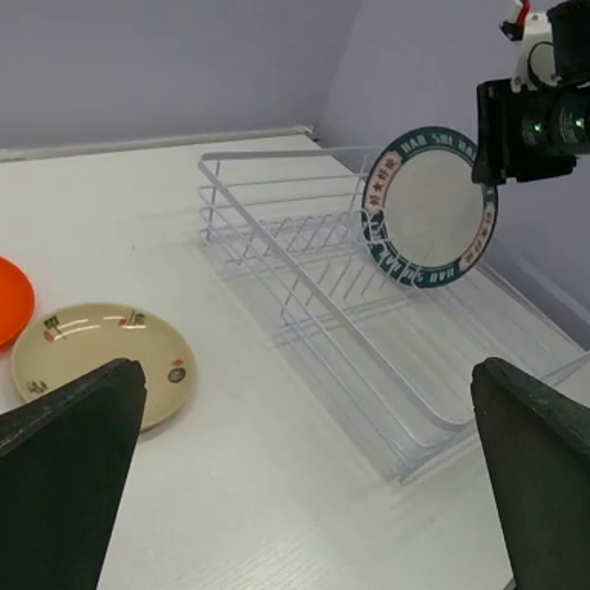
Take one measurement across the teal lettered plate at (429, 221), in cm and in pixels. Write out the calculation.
True size ≈ 19.8 cm
Edge pixels: (395, 139), (459, 277)
Apparent size = sqrt((459 - 395)^2 + (277 - 139)^2) = 152 px
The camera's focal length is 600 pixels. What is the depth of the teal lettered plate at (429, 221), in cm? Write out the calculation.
Depth = focal length * true size / apparent size = 600 * 19.8 / 152 = 78.2 cm
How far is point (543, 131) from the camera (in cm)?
51.4
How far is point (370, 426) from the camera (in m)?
0.585
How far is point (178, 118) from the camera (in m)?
0.896
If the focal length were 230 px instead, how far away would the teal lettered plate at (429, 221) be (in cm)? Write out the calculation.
Depth = focal length * true size / apparent size = 230 * 19.8 / 152 = 30.0 cm
